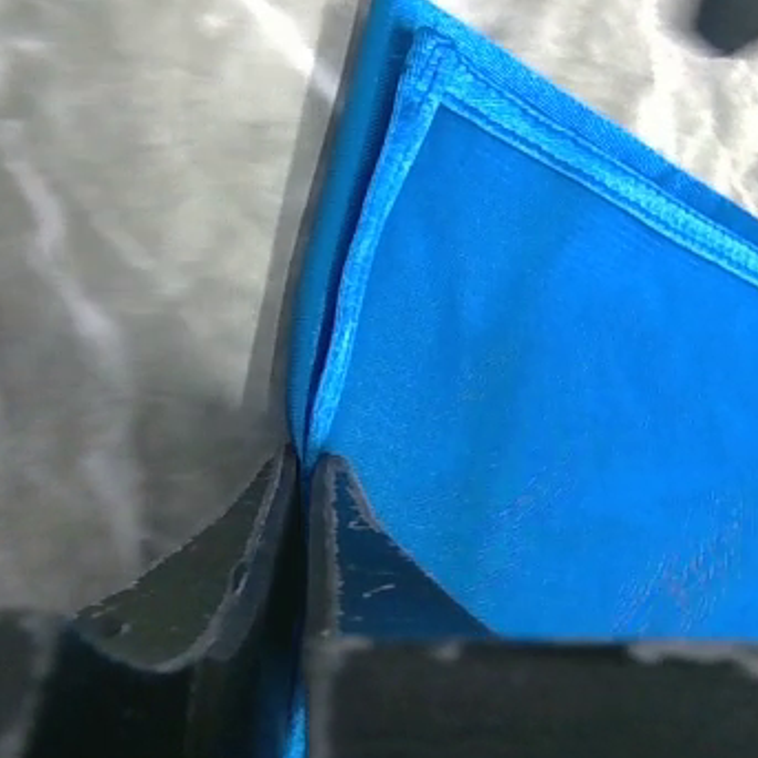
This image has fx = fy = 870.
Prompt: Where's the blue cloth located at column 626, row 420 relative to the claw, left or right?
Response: Right.

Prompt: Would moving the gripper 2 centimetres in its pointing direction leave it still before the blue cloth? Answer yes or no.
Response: Yes.

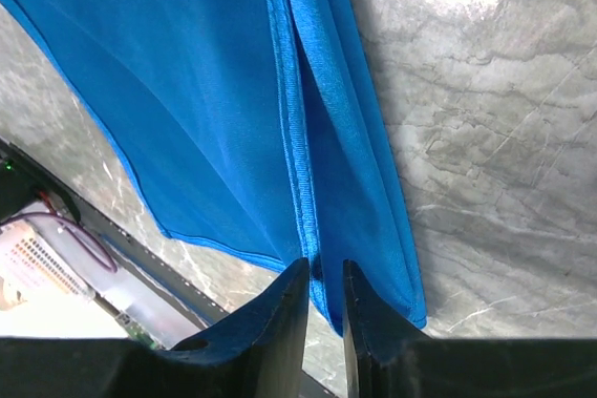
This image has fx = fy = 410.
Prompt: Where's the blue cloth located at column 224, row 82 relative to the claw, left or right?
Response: Left.

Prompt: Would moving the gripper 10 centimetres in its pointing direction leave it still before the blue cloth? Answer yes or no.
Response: No.

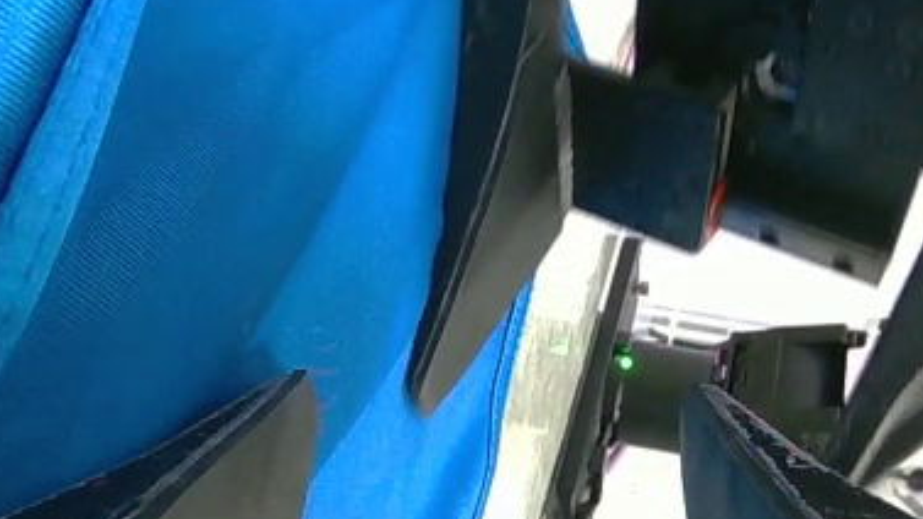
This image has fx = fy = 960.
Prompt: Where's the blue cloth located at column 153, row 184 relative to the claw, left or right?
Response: Left.

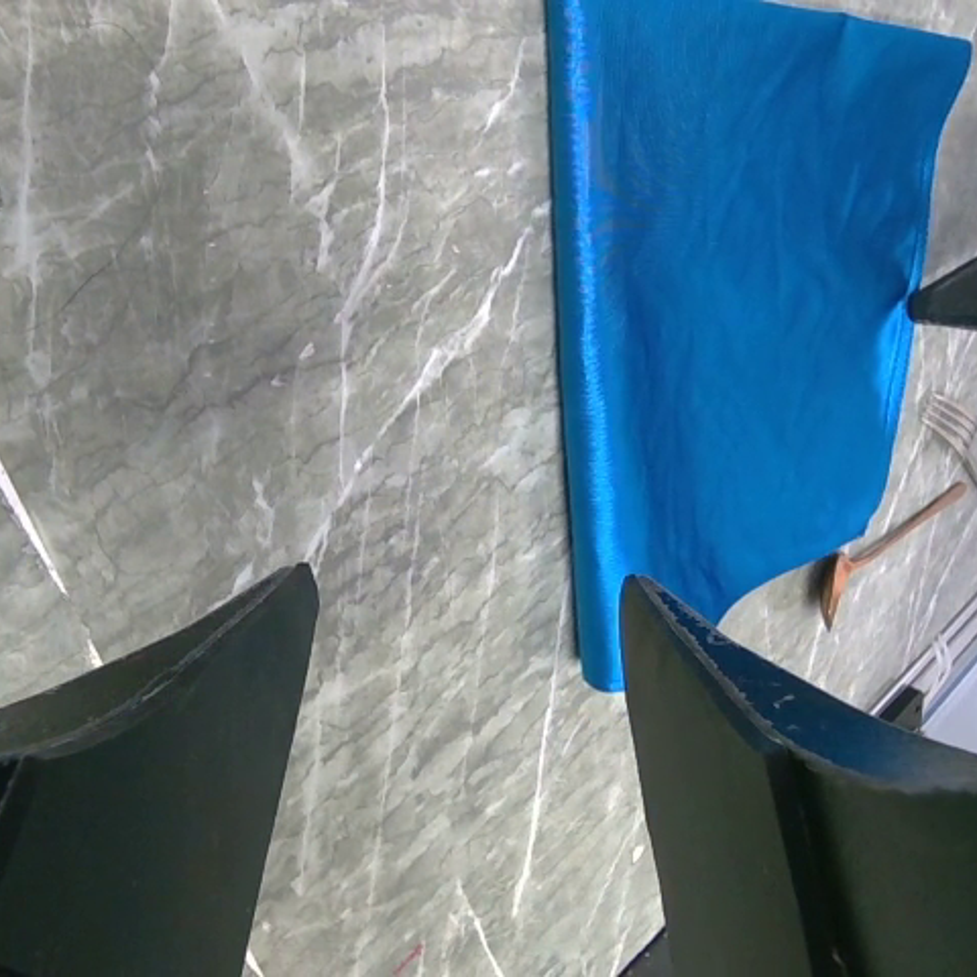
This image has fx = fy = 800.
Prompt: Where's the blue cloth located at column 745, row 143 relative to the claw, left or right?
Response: Right.

